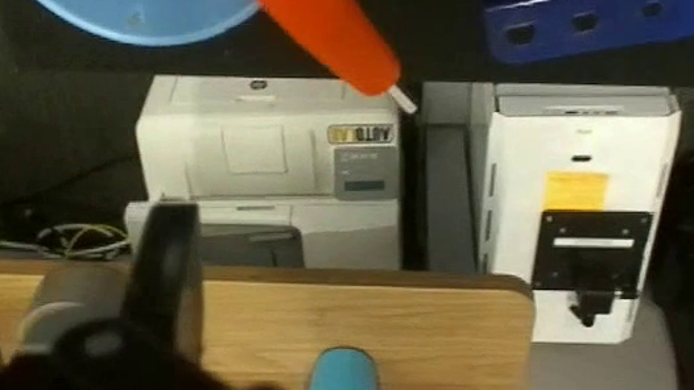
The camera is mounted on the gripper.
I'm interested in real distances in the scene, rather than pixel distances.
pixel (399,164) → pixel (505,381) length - 551mm
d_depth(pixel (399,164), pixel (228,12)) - 1168mm
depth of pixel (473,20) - 420mm
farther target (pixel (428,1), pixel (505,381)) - Pixel (505,381)
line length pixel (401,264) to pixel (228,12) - 1237mm
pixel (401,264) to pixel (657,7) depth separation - 1167mm
